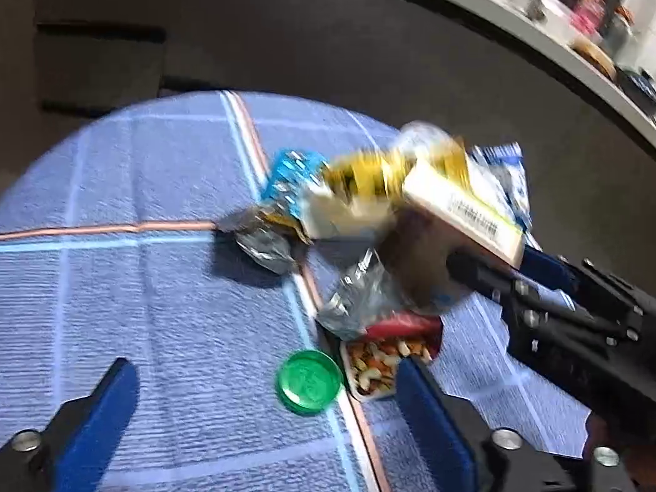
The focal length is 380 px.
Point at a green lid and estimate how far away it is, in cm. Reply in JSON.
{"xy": [309, 381], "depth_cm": 21.6}
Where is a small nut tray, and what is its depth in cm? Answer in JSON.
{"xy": [384, 367], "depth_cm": 21.7}
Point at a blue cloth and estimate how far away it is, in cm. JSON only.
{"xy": [156, 314], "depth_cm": 22.4}
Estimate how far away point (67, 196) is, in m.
0.266
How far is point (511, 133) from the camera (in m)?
0.785
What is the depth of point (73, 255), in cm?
23.5
